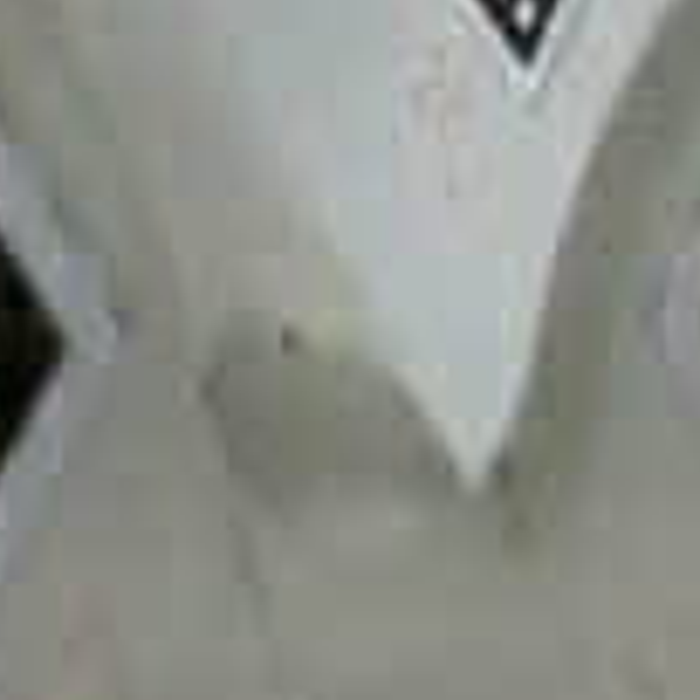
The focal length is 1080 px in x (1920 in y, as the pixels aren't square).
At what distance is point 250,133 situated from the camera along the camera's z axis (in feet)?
0.560

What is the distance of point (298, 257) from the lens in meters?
0.173

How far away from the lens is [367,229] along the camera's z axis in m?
0.175

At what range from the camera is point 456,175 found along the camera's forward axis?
17.6cm

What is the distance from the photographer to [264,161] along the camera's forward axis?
17.1cm

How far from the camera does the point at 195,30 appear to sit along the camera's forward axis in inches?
6.62

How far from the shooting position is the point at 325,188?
0.173 m

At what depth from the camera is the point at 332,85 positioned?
0.564 ft

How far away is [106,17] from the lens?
6.54 inches
